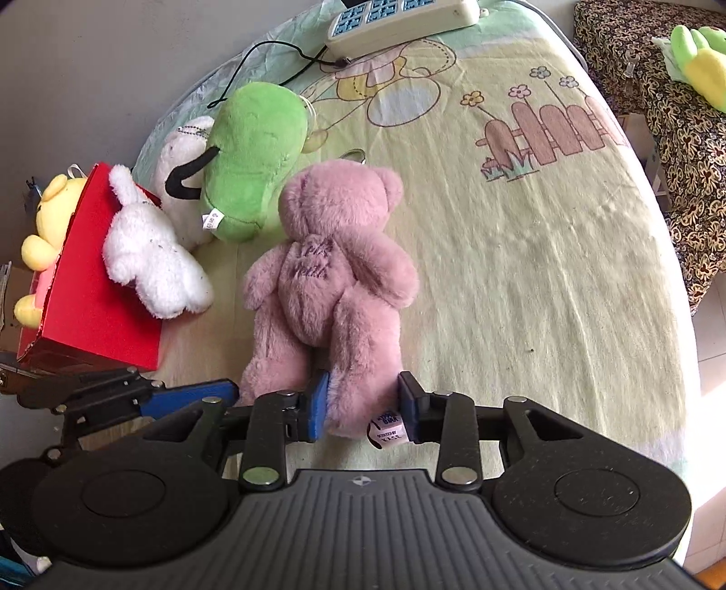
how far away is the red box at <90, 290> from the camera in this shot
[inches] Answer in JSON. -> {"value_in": 9}
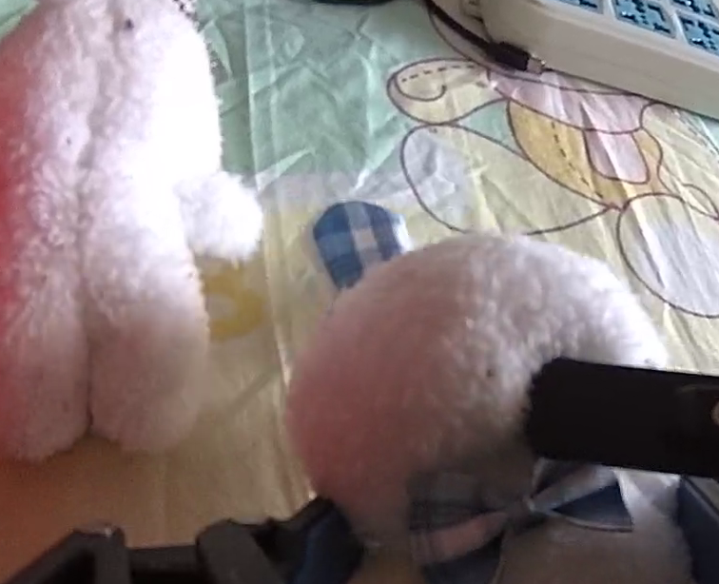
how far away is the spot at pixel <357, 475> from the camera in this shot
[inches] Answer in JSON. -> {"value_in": 5}
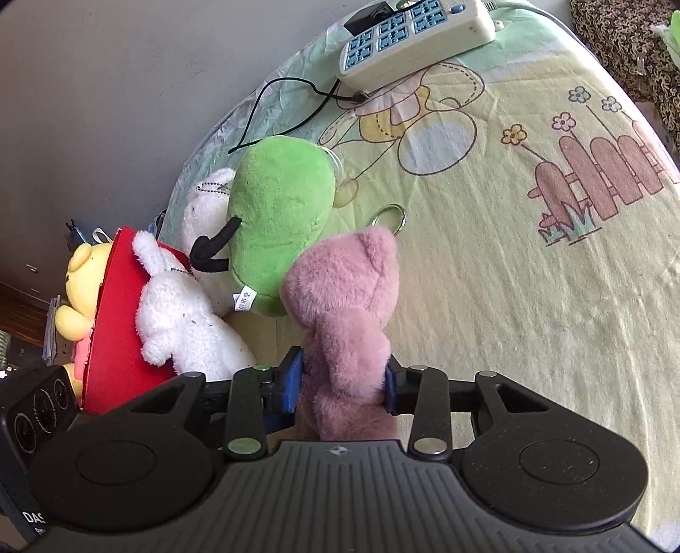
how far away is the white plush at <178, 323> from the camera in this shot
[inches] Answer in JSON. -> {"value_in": 9}
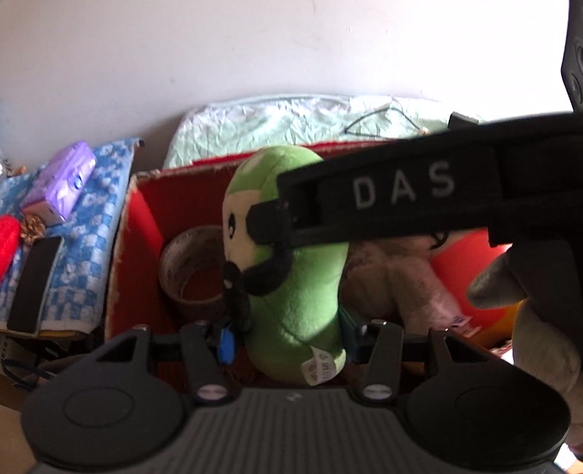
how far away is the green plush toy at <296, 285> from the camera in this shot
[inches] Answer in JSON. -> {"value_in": 4}
